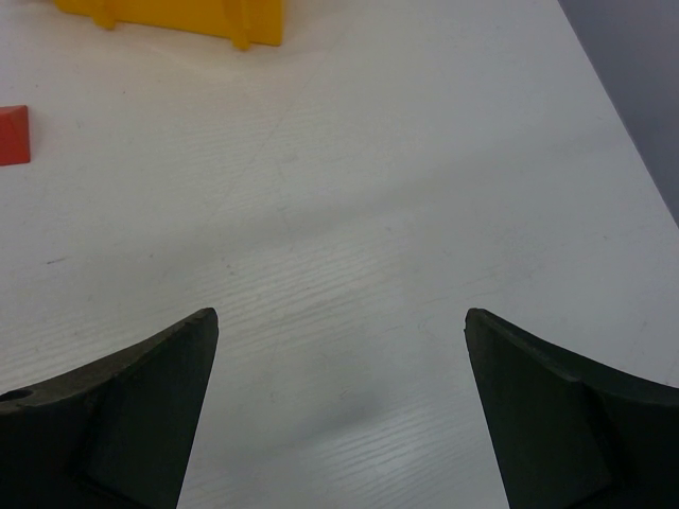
(1) Estimate the left/right move needed to align the gripper with the red block. I need it in cm. Use signs: + is left.
Solution: 19.2
(2) distance left right from fingers to the yellow plastic bin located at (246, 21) in cm? Positive means left.
Solution: 6.2
(3) Robot, how far forward along the approach axis is the red block from your fingertips in cm?
Solution: 12.4
(4) Along the gripper's pointing direction, would the yellow plastic bin lie beyond a 27 centimeters advance?
Solution: no
